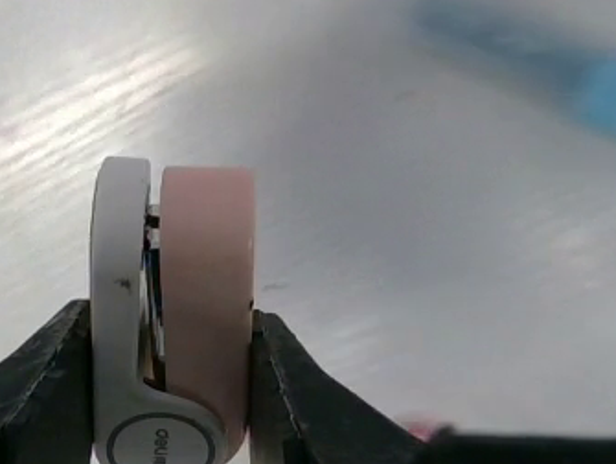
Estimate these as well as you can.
(1) I'd like the distance from the camera to the spot at (319, 172). Tell me briefly.
Solution: 0.245 metres from the camera.
(2) How do the spot at (309, 448) and the spot at (466, 109) compare, which is closer to the camera? Answer in a sentence.
Solution: The spot at (309, 448) is in front.
(3) The spot at (379, 61) to the spot at (131, 94), how far? Tell me briefly.
Solution: Best guess: 0.081 metres.
(4) how far away is the spot at (379, 61) from the camera in this shot
Answer in a sentence.
Solution: It's 0.239 metres away.
(5) Please tell me the depth of the spot at (296, 299) as seen from the camera. Answer in a sentence.
Solution: The spot at (296, 299) sits about 0.255 metres away.
